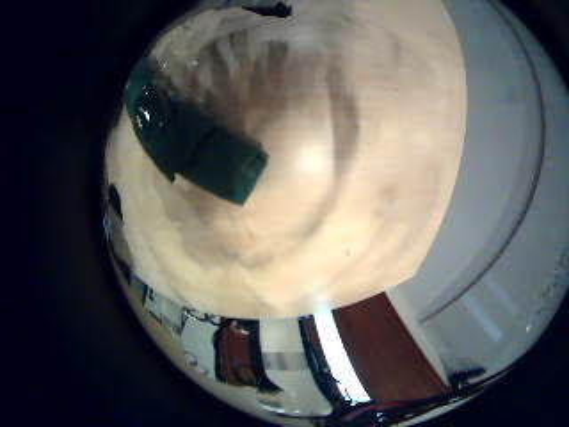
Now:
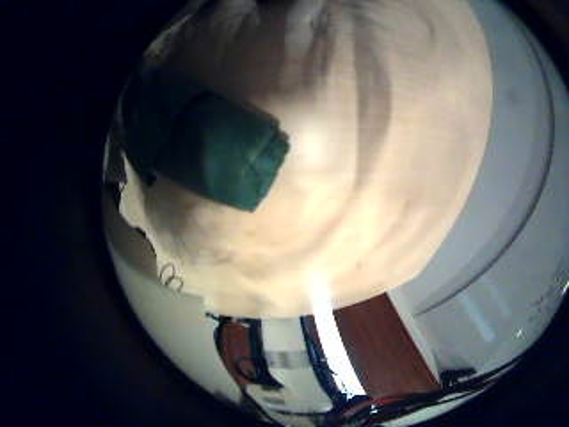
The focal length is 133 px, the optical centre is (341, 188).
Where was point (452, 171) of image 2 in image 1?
[431, 171]
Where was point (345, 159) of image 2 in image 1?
[324, 166]
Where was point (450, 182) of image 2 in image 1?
[431, 181]
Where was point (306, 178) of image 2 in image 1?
[294, 183]
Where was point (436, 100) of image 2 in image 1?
[404, 109]
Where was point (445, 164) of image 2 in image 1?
[422, 165]
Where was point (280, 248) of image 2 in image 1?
[276, 244]
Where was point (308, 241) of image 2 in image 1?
[300, 237]
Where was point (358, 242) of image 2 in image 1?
[345, 240]
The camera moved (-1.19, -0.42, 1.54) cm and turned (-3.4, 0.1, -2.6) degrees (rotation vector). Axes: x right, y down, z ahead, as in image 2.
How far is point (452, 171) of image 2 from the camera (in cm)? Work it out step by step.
Match in image 1: (431, 171)
Lens distortion: too large to triangulate
Estimated depth ≈ 9.9 cm
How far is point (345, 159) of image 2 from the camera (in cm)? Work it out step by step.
Match in image 1: (324, 166)
Lens distortion: small
Without the rotation = (324, 166) rotated by (3.4, -0.1, 2.6) degrees = (325, 157)
Shift in x = 325 − 345 = -20 px
Pixels from centre = 325 − 341 = -16 px
Depth = (focal length × move right − pixels from centre × move ahead) ÷ shift = (133 × (-1.19) − (-16) × 1.54) ÷ (-20) = (-158.27 − (-24.64)) ÷ (-20) = -133.63 ÷ (-20) = 6.7 cm
